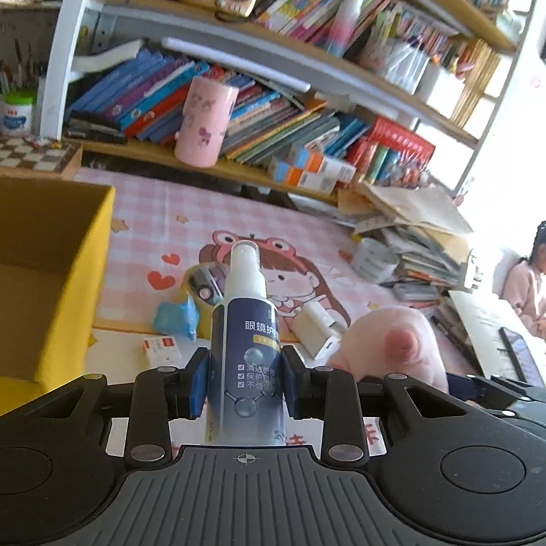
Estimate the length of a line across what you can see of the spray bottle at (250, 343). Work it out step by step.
True span ≈ 2.7 cm
Edges: (211, 342), (279, 344)
Span in the image = √((279 − 211)² + (344 − 342)²) = 68 px
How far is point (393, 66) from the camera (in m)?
0.515
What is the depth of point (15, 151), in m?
0.425
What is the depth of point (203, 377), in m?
0.116
